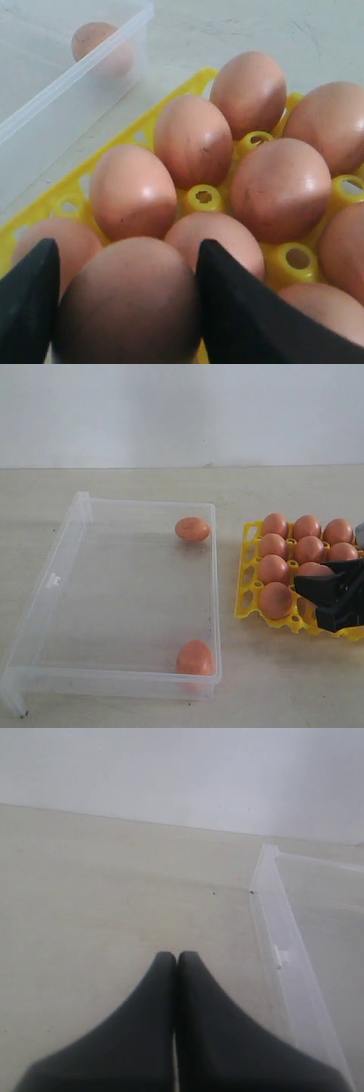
gap between jaw tips and the brown egg at x=127, y=302? Use centimeters. 2.9 cm
